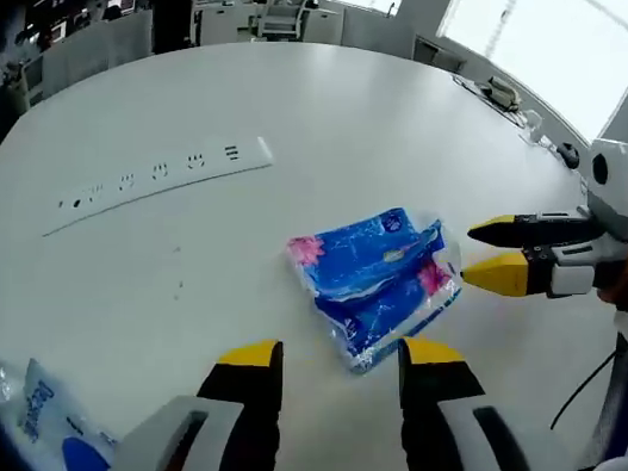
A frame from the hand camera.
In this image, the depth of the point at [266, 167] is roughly 25cm.
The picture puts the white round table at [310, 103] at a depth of 36cm.
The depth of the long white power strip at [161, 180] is 22cm.
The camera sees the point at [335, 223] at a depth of 23cm.
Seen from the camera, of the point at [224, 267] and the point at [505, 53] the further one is the point at [505, 53].
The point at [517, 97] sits 84cm from the camera.
